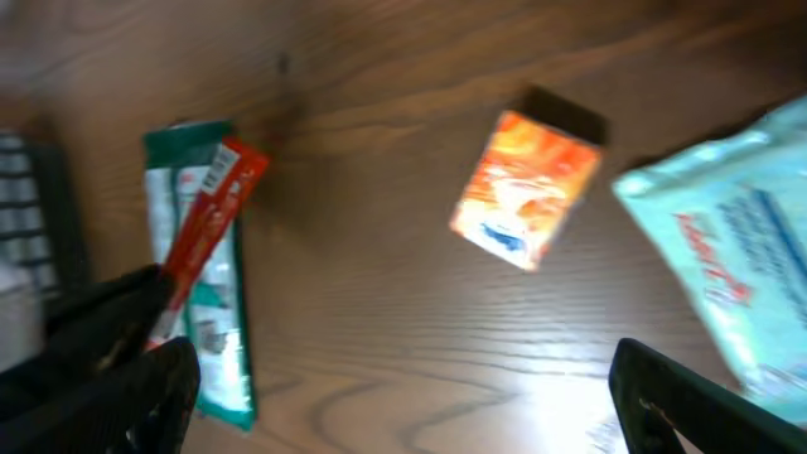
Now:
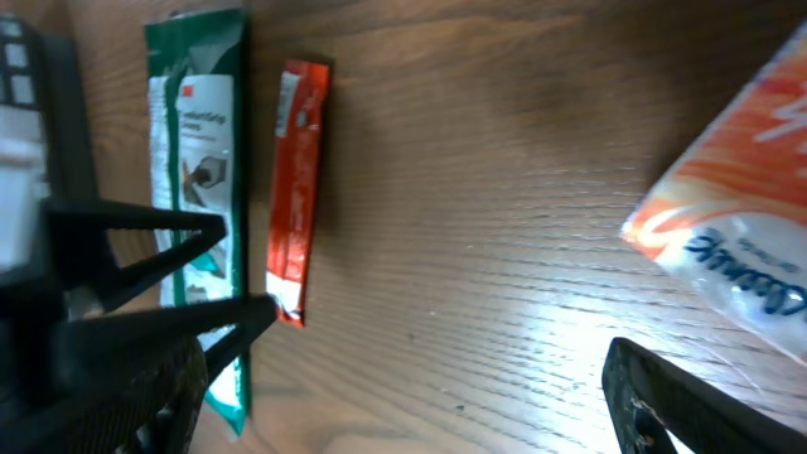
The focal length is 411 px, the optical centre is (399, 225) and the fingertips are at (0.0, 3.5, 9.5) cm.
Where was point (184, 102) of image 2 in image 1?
[184, 186]
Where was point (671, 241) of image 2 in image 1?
[469, 226]
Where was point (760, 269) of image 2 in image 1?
[502, 232]
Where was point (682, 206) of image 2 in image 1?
[469, 210]
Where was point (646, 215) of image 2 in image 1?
[455, 216]
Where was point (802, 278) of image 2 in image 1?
[515, 233]
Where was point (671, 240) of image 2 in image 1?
[469, 226]
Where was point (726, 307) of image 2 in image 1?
[496, 249]
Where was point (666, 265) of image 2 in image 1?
[469, 237]
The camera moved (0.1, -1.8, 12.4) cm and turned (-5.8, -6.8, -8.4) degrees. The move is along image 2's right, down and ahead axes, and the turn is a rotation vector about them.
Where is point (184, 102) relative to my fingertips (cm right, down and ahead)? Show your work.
In image 1: (184, 186)
Lens distortion: small
Corrected for the turn = (184, 186) rotated by (5.8, 6.8, 8.4) degrees = (250, 120)
Shift in x = 250 - 184 = 66 px
Pixels from centre = 250 - 399 = -149 px
Depth = (focal length * move right - pixels from centre * move ahead) / shift = (411 * 0.1 - (-149) * 12.4) / 66 = (41.1 - (-1847.6)) / 66 = 1888.7 / 66 = 28.6 cm
Right of the camera = (x - centre x) * depth / focal length = (184 - 399) * 28.6 / 411 = -15.0 cm
Down from the camera = (y - centre y) * depth / focal length = (102 - 225) * 28.6 / 411 = -8.6 cm
Offset = (right, down, depth) - fingertips = (-15.0, -8.6, 28.6) - (0.0, 3.5, 9.5) = (-15.0, -12.1, 19.1) cm
If I closed now, would that point be between the fingertips? no
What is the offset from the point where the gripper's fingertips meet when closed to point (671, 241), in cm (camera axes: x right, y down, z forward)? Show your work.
In image 1: (469, 226)
Lens distortion: small
Corrected for the turn = (469, 226) rotated by (5.8, 6.8, 8.4) degrees = (523, 198)
Shift in x = 523 - 671 = -148 px
Pixels from centre = 523 - 399 = 124 px
Depth = (focal length * move right - pixels from centre * move ahead) / shift = (411 * 0.1 - 124 * 12.4) / (-148) = (41.1 - 1537.6) / (-148) = -1496.5 / (-148) = 10.1 cm
Right of the camera = (x - centre x) * depth / focal length = (671 - 399) * 10.1 / 411 = 6.7 cm
Down from the camera = (y - centre y) * depth / focal length = (241 - 225) * 10.1 / 411 = 0.4 cm
Offset = (right, down, depth) - fingertips = (6.7, 0.4, 10.1) - (0.0, 3.5, 9.5) = (6.7, -3.1, 0.6) cm
If I closed now, would that point be between the fingertips? no
